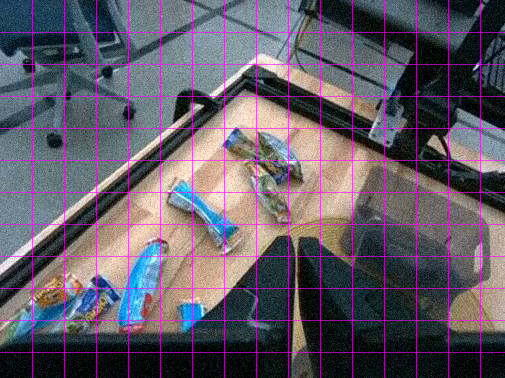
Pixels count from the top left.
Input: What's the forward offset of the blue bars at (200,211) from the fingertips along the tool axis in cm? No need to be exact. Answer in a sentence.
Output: The blue bars at (200,211) is 38 cm ahead.
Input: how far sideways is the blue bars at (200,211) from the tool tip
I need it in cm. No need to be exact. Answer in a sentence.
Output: My estimate is 10 cm to the left.
